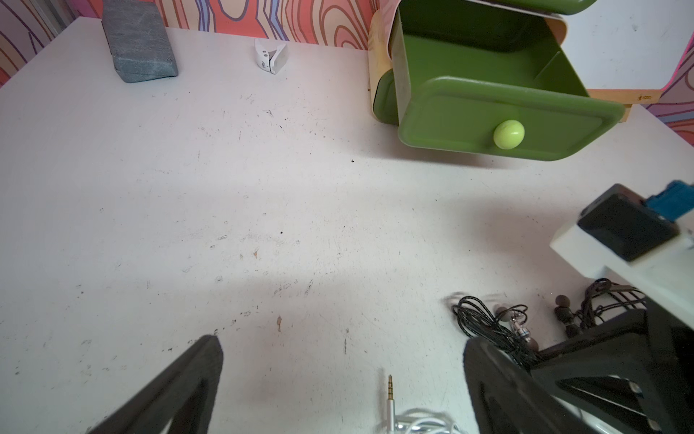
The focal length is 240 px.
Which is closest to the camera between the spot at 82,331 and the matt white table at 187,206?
The spot at 82,331.

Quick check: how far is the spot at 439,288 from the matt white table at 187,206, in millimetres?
Around 258 millimetres.

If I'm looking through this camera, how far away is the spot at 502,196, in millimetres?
Around 316 millimetres.

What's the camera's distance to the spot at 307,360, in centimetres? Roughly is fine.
Around 18 centimetres.

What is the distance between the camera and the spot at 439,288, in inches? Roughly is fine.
Around 9 inches.

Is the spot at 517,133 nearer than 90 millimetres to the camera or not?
No.

